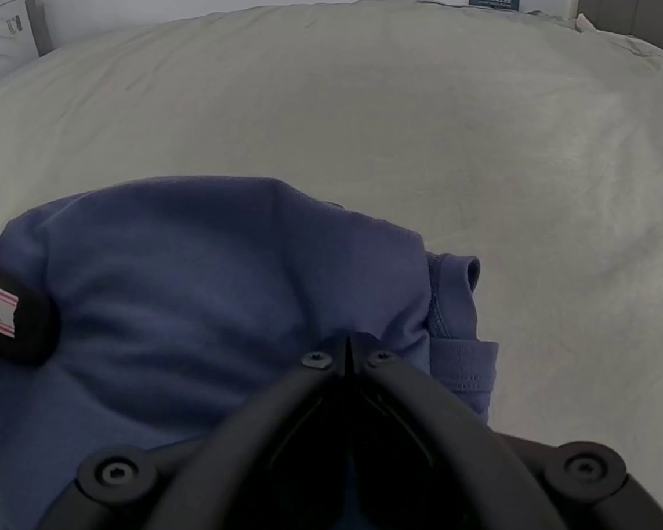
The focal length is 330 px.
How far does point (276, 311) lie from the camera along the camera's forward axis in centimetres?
13.1

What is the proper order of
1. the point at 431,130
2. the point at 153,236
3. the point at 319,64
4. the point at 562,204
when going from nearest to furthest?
the point at 153,236, the point at 562,204, the point at 431,130, the point at 319,64

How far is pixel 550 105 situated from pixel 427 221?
8.44 inches

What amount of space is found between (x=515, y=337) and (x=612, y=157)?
20.0 cm

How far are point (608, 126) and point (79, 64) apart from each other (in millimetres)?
947

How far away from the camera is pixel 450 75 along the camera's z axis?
11.54 inches

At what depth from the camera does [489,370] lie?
116 millimetres

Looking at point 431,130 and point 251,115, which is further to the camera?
point 251,115

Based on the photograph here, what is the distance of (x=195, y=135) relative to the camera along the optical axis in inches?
9.87

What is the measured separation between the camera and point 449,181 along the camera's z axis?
0.196m

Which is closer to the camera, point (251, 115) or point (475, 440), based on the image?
point (475, 440)

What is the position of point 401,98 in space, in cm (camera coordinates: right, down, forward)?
(6.3, -14.9, 26.5)

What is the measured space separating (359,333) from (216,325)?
6.0cm

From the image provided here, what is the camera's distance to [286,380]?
3.32 inches

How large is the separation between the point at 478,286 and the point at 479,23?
59.9 centimetres

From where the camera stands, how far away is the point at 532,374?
4.85 inches

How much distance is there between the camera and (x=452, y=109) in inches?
9.82

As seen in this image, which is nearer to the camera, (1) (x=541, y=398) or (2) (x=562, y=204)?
(1) (x=541, y=398)

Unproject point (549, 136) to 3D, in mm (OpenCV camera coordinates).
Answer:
(182, -99, 218)

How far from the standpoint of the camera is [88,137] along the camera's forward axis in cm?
27.0

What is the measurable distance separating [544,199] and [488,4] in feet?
3.324

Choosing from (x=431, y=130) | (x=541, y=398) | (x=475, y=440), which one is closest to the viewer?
(x=475, y=440)

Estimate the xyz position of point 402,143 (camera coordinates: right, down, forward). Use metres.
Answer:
(0.052, -0.087, 0.223)
